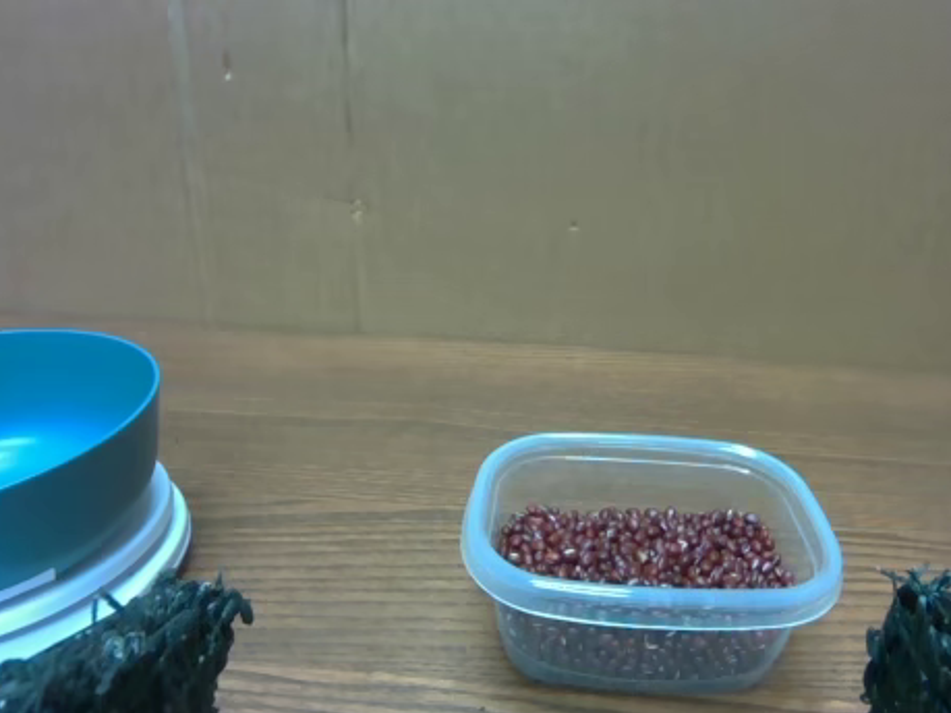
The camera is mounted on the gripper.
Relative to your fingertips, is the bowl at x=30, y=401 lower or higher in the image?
higher
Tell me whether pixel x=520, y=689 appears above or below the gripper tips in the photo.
below
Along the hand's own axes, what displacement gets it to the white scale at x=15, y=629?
left by 217 mm, down by 132 mm, forward by 124 mm
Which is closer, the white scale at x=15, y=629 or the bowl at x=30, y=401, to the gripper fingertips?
white scale
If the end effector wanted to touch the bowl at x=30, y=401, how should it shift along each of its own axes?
left by 284 mm, down by 91 mm, forward by 241 mm
